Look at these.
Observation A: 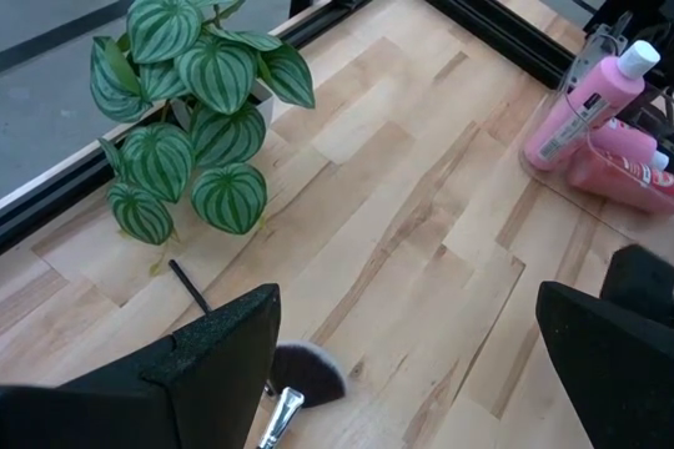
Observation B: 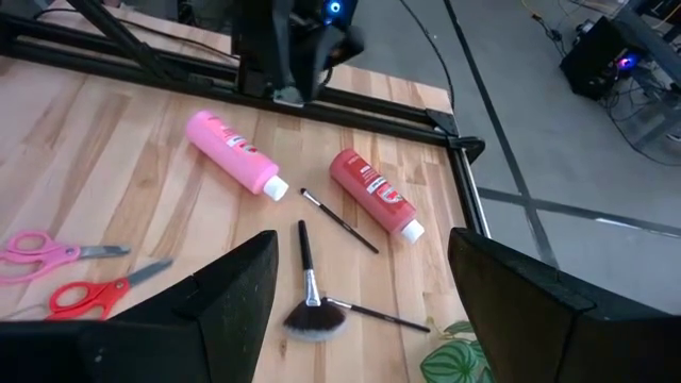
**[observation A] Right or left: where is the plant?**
Left

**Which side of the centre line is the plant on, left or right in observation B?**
Right

